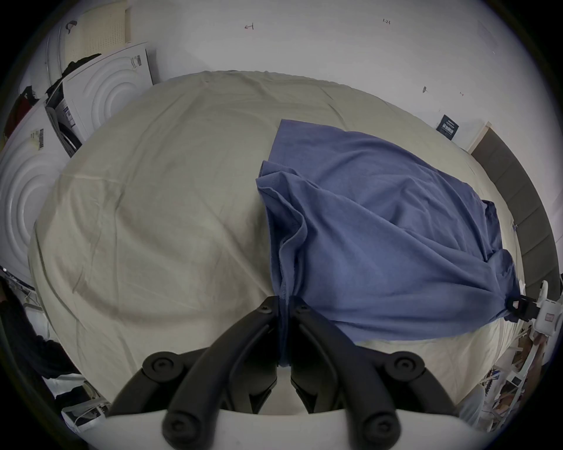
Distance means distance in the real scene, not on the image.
> Judging from the image, how far is the point at (x=361, y=253) from the point at (x=276, y=200)? A rough figure will do. Answer in a sentence.
The straight-line distance between the point at (x=361, y=253) and the point at (x=276, y=200) is 10 cm.
> How far is it from the point at (x=339, y=314) over to the point at (x=376, y=336)? A rough figure will do. Answer in a sentence.
The Euclidean distance from the point at (x=339, y=314) to the point at (x=376, y=336) measures 6 cm.
> Checking: how far is the point at (x=396, y=241) from the point at (x=147, y=277)? A rough figure will do. Answer in a sentence.
The distance of the point at (x=396, y=241) from the point at (x=147, y=277) is about 27 cm.
> The point at (x=376, y=336) is how far from the camera? A rough figure will do. Answer in a sentence.
Relative to the camera, the point at (x=376, y=336) sits at a depth of 13 cm.
